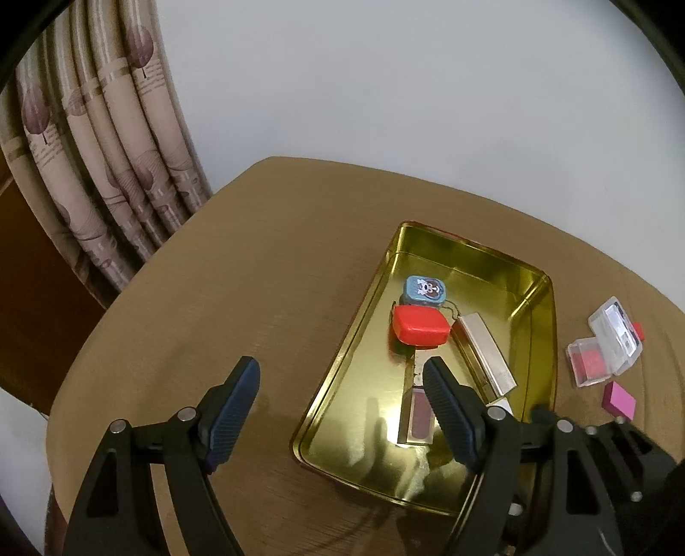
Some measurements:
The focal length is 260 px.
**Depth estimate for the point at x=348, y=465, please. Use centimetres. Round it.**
17 cm

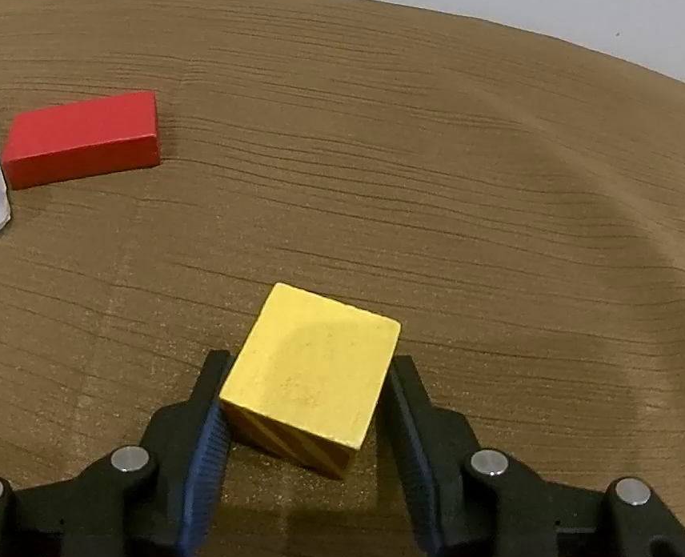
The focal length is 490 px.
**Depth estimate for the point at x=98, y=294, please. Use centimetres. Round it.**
13 cm

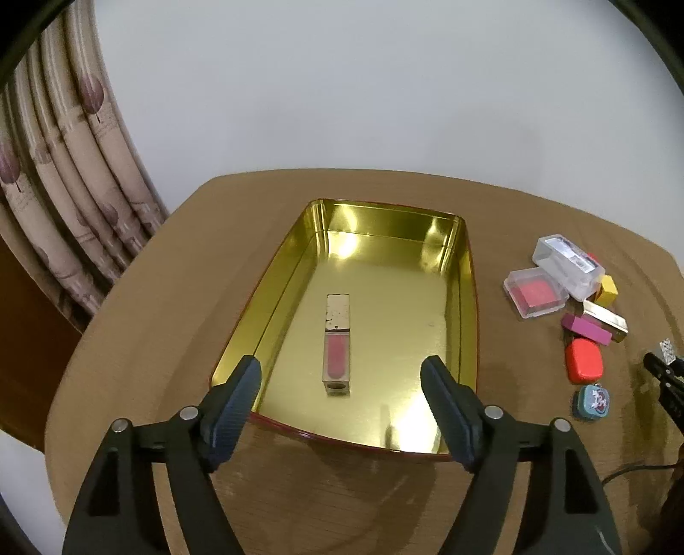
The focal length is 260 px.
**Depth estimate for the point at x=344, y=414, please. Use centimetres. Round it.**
19 cm

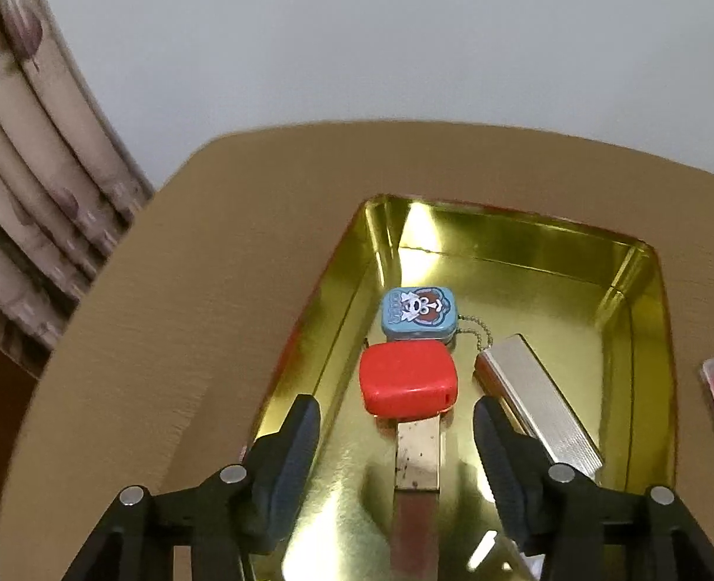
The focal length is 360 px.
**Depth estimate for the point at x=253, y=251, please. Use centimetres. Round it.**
28 cm

